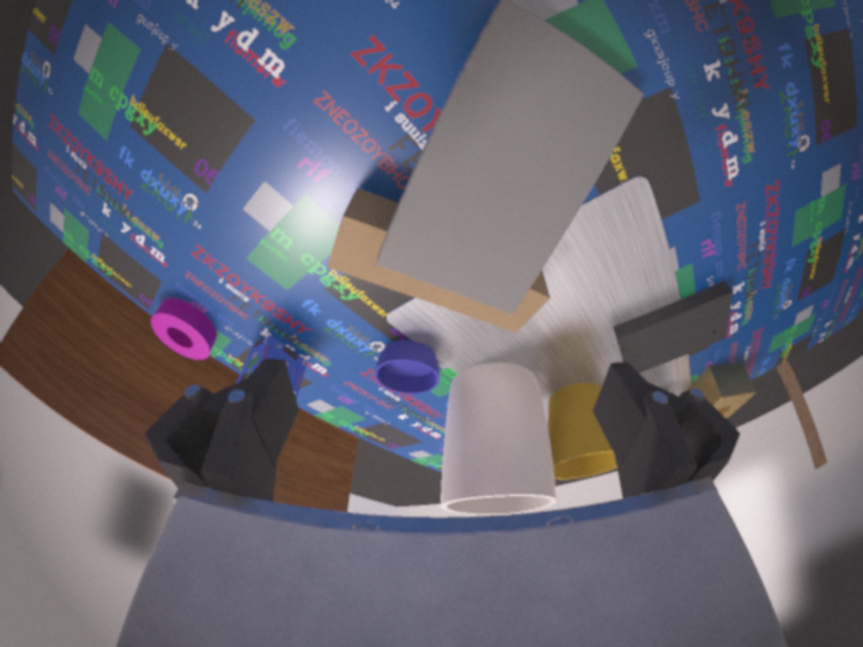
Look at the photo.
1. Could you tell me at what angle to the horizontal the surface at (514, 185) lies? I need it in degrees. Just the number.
15
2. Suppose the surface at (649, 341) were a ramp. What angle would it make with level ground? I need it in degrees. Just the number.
0
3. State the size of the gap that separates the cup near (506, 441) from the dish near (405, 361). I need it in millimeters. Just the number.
20
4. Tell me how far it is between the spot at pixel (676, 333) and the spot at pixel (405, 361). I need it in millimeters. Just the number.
230
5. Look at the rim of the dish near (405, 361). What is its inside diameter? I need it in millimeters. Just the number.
50
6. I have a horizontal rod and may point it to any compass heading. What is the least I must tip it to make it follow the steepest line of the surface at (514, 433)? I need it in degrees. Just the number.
88
